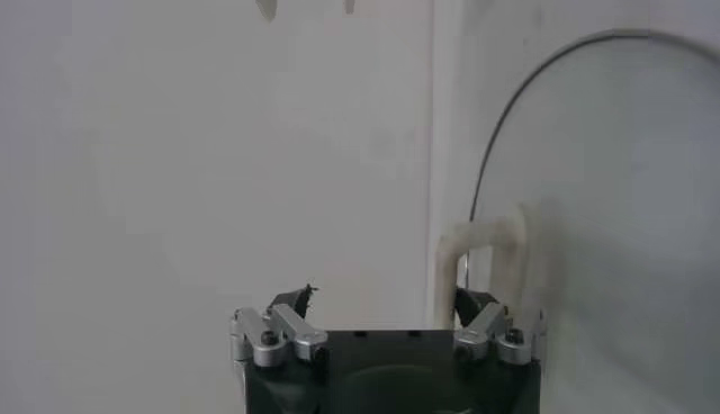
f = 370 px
[request] I'd like to know the distance between the spot at (227, 235) and the spot at (201, 195).
A: 7.0 cm
B: 14.2 cm
[reply] A
[request] Give the depth of the spot at (227, 235) relative to the camera.
A: 27.7 cm
B: 107.2 cm
C: 54.5 cm
[reply] C
[request] Along the viewing direction, how far away is the spot at (201, 195)?
A: 53.9 cm
B: 27.5 cm
C: 14.0 cm
[reply] A
[request] What's the depth of the spot at (489, 154) in this frame?
A: 11.1 cm
B: 32.6 cm
C: 19.0 cm
D: 56.0 cm
[reply] B
[request] How far back from the lens is the spot at (15, 168)?
A: 51.6 cm
B: 78.2 cm
[reply] A
[request] How far is the spot at (659, 268) from me, looking through this camera?
A: 15.2 cm
B: 8.4 cm
[reply] A
[request] Straight-line distance, the spot at (15, 168) to the spot at (384, 302)?
A: 56.2 cm
B: 16.6 cm
C: 103.5 cm
D: 30.5 cm
[reply] A
